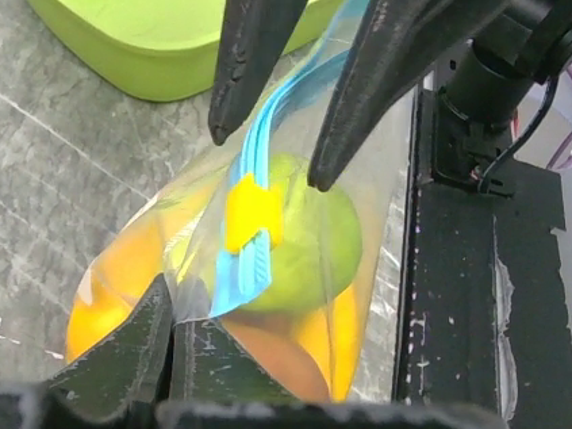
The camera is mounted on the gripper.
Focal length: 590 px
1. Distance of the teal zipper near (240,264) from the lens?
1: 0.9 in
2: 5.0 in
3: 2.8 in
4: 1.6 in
2
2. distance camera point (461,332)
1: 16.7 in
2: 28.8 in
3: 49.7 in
1
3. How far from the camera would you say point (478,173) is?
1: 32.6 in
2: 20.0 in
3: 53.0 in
2
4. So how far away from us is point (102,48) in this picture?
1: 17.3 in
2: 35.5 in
1
